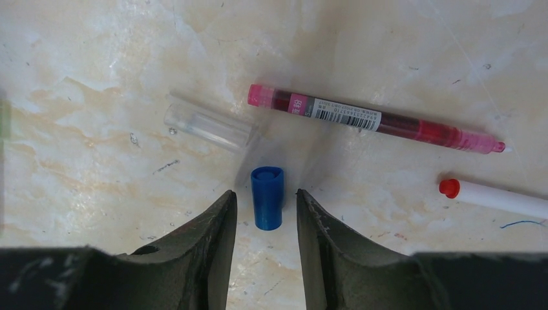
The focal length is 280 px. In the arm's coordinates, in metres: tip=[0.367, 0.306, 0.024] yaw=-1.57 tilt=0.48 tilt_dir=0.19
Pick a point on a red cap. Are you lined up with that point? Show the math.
Red cap: pixel (450, 185)
Going straight down, the gripper lands at: (266, 195)
Gap right in the image ≈ 0.090 m
Gap up in the image ≈ 0.013 m
Image right, in the arm's axes = (cos(yaw), sin(yaw)) = (cos(-1.57), sin(-1.57)) = (0.001, -1.000)
Image up, in the arm's axes = (-sin(yaw), cos(yaw)) = (1.000, 0.001)
Move = gap right × image right + gap up × image up = 0.090 × (0.001, -1.000) + 0.013 × (1.000, 0.001) = (0.013, -0.090) m
Goal = tip + move = (0.367, 0.306) + (0.013, -0.090) = (0.380, 0.216) m
Length of the move = √(0.013² + (-0.090)²) = 0.091 m
Lined up (within 0.02 m)? 0.091 ≥ 0.02, so no
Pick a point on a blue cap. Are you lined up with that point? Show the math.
Blue cap: pixel (267, 175)
Going straight down, the gripper lands at: (266, 195)
Gap right in the image ≈ 0.001 m
Gap up in the image ≈ 0.014 m
Image right, in the arm's axes = (cos(yaw), sin(yaw)) = (cos(-1.57), sin(-1.57)) = (0.001, -1.000)
Image up, in the arm's axes = (-sin(yaw), cos(yaw)) = (1.000, 0.001)
Move = gap right × image right + gap up × image up = 0.001 × (0.001, -1.000) + 0.014 × (1.000, 0.001) = (0.014, -0.001) m
Goal = tip + move = (0.367, 0.306) + (0.014, -0.001) = (0.381, 0.305) m
Length of the move = √(0.014² + (-0.001)²) = 0.014 m
Lined up (within 0.02 m)? 0.014 < 0.02, so yes
